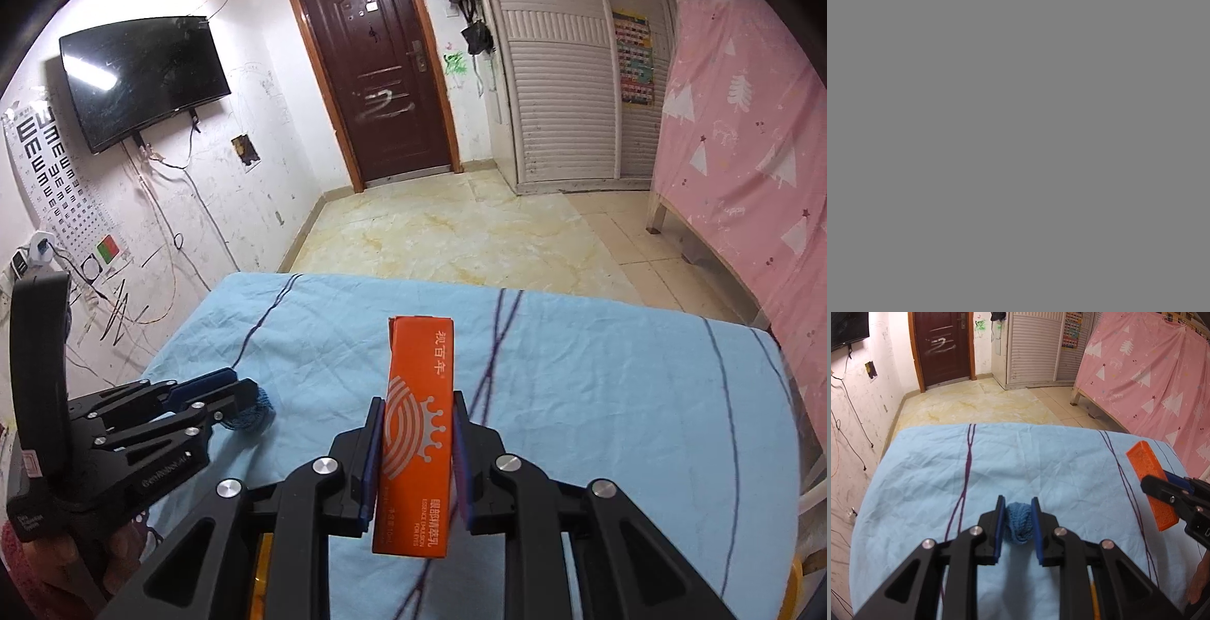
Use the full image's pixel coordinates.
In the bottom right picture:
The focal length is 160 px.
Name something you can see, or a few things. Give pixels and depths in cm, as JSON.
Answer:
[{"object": "blue knitted wad", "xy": [1018, 521], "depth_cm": 11.2}]

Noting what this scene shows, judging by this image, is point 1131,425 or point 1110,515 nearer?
point 1110,515

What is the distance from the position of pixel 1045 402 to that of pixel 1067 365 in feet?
2.875

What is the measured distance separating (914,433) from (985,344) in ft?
7.636

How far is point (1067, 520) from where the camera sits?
140mm

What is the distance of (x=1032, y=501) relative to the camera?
4.56 inches

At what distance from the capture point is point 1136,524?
0.449ft

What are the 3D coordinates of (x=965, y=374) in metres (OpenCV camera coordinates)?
(-0.847, -1.418, 2.005)

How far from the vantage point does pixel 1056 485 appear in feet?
0.538

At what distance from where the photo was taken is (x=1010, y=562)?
0.368 ft

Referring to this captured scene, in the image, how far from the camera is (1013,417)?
4.951 feet

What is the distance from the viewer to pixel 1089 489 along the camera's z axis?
16.3 cm

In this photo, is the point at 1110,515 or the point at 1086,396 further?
the point at 1086,396

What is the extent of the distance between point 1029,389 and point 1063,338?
0.938 meters

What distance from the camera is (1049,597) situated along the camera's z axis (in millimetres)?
93

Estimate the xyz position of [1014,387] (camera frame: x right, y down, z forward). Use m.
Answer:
(-0.075, -1.049, 1.917)

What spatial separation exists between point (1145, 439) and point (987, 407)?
1.593m

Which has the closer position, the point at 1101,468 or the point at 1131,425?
the point at 1101,468
